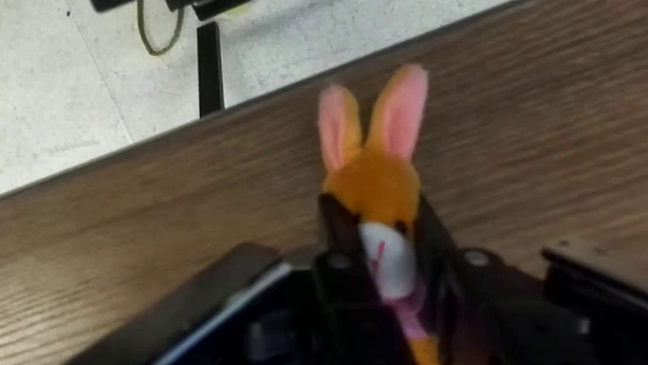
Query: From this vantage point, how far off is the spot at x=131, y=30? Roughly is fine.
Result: Depth: 90cm.
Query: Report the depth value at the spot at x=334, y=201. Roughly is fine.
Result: It's roughly 17cm from the lens.
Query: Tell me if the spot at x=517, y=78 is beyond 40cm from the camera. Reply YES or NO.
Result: NO.
